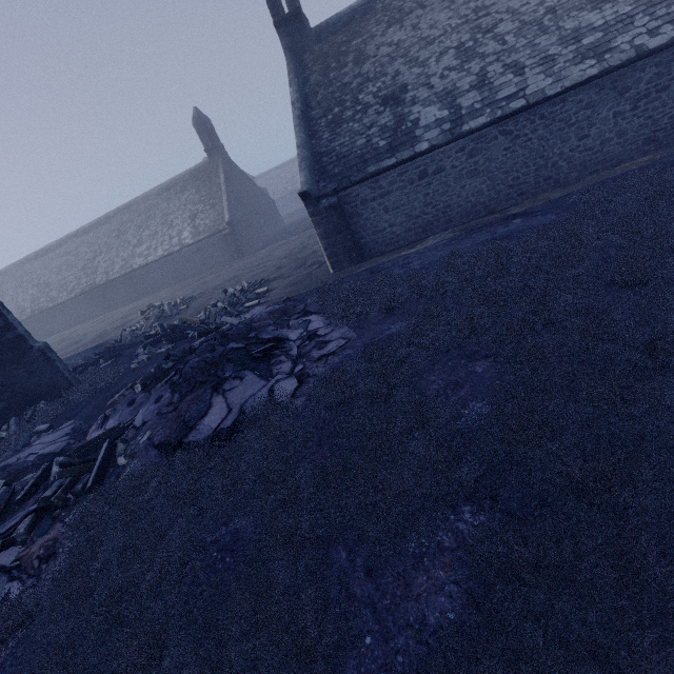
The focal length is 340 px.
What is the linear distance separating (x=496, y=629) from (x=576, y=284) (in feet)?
17.4

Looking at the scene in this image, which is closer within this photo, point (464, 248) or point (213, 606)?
point (213, 606)

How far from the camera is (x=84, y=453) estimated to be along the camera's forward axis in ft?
23.5

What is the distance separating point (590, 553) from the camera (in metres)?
2.56

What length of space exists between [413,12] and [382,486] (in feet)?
57.4

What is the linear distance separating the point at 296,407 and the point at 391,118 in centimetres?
1148

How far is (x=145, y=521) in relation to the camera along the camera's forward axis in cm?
470

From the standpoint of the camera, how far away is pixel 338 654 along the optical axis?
8.77ft

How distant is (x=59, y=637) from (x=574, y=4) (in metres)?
19.0

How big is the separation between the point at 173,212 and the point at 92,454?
102ft

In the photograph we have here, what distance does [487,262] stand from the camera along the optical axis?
8273mm

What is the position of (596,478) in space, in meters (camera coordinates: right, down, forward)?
(2.38, 1.30, 3.09)

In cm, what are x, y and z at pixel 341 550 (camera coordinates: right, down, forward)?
(5, 234, 371)

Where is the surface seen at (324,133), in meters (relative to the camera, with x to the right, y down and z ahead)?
(-0.48, -8.03, 13.27)

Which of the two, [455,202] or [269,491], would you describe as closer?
[269,491]

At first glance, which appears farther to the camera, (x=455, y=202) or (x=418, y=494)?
(x=455, y=202)

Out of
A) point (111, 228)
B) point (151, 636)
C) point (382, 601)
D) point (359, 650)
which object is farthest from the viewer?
point (111, 228)

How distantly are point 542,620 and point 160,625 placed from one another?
3.57 metres

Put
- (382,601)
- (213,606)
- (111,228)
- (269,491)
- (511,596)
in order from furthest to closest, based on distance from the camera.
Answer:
(111,228), (269,491), (213,606), (382,601), (511,596)

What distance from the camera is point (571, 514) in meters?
2.76

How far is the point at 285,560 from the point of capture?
343 cm

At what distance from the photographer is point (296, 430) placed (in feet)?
17.9

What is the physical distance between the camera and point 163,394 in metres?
8.48
